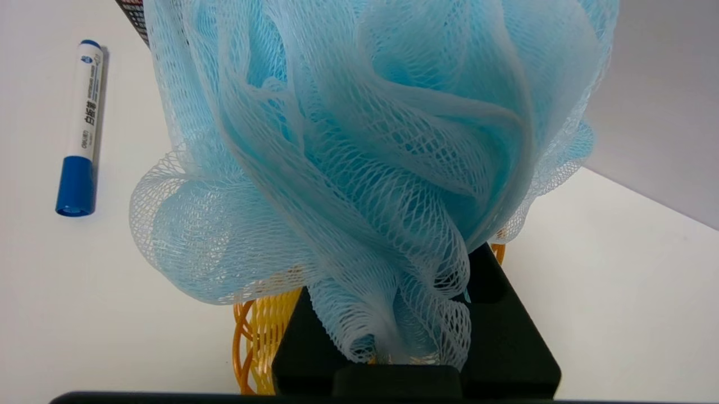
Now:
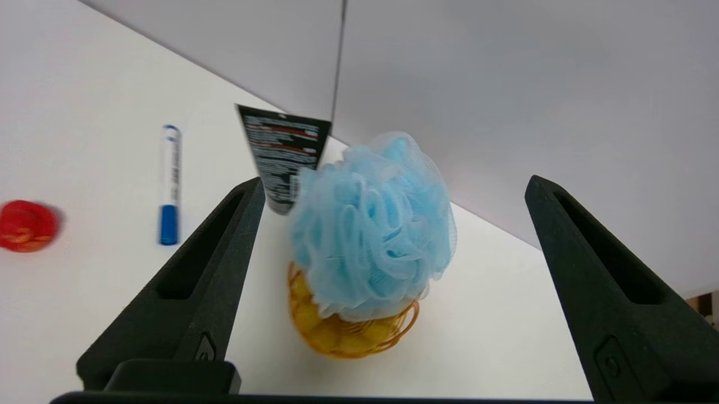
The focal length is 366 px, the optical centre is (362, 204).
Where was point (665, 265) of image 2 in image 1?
out of view
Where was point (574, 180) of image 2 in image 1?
out of view
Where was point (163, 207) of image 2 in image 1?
[67, 160]
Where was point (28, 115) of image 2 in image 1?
out of view
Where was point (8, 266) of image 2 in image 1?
out of view
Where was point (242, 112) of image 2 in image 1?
out of view
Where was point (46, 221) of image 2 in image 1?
out of view
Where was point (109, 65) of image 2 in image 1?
out of view
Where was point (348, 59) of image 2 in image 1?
out of view
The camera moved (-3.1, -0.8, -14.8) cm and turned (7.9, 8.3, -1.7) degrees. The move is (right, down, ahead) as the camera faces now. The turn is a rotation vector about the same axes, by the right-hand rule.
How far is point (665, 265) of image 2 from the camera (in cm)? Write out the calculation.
Same point in image 1: out of view, so can't triangulate
Depth by eye ≈ 35.8 cm
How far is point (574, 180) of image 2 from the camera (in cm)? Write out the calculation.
Same point in image 1: out of view, so can't triangulate
Depth by eye ≈ 33.6 cm
